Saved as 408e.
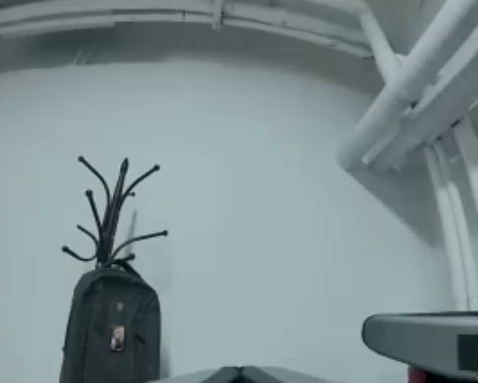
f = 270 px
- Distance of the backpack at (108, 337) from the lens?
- 64.2 cm
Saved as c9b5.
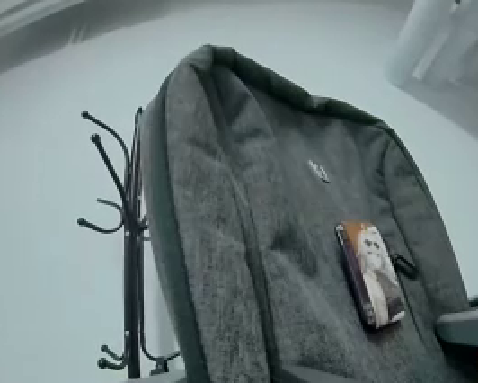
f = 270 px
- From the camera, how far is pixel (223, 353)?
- 7.7 cm
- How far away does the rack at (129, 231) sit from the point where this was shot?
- 63.3 cm
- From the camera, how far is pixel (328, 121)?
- 26.2 cm
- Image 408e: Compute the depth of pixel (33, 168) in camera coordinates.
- 121.9 cm
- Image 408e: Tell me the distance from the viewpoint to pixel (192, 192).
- 126.3 cm
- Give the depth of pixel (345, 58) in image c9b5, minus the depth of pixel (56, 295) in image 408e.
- 26.9 cm
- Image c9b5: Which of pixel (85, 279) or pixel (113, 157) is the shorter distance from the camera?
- pixel (85, 279)
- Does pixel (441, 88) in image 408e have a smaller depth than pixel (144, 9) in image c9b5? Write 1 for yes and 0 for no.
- 1
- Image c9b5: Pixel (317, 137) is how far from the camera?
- 23.8 cm
